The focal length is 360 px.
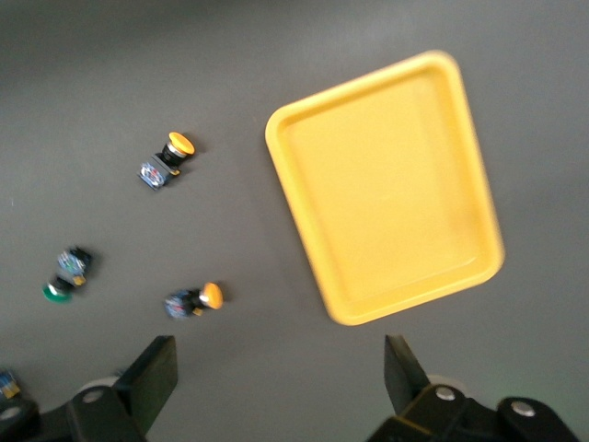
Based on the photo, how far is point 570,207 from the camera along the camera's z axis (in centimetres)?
53.1

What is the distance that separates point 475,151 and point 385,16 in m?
0.219

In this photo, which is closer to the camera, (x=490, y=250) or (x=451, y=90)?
(x=451, y=90)

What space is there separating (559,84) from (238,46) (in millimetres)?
445

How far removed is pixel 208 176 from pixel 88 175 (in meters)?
0.173

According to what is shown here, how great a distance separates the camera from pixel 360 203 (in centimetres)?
52.0

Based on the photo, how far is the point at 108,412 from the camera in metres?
0.099

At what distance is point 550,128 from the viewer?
505 millimetres

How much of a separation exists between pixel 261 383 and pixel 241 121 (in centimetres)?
42.1

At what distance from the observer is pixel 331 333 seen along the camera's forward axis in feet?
1.877

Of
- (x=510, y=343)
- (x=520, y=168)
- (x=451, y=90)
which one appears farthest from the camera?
(x=510, y=343)

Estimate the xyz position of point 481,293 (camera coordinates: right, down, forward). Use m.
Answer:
(0.293, 0.112, 0.560)

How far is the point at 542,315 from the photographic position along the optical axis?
57.0 centimetres

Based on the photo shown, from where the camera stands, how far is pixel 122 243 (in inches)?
20.99

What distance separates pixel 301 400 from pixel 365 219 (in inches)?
12.88

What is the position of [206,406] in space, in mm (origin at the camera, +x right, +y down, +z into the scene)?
(-153, 312, 599)

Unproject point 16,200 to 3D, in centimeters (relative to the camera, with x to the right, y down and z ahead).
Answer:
(-41.0, -3.2, 51.5)

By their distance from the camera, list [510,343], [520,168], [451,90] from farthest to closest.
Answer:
[510,343]
[520,168]
[451,90]

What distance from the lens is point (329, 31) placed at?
472 millimetres

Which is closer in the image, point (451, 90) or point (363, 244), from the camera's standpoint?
point (451, 90)

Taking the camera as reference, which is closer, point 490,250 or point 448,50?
point 448,50

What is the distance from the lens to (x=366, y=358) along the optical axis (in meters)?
0.583

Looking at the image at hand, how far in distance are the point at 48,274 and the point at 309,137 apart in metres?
0.448
